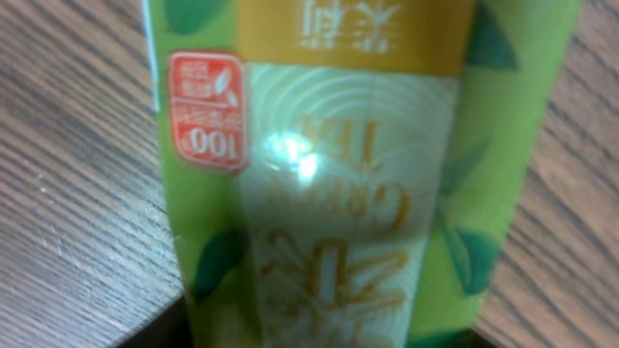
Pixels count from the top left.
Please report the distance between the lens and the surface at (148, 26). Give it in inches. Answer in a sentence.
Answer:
The surface at (148, 26) appears at a camera distance of 2.9 in.
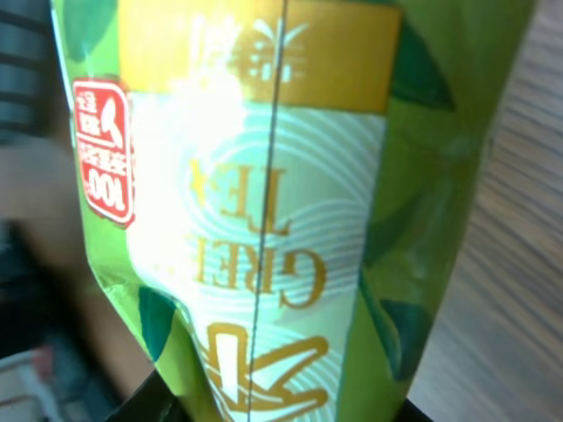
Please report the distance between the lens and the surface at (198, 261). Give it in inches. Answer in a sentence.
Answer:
The surface at (198, 261) appears at a camera distance of 2.4 in.
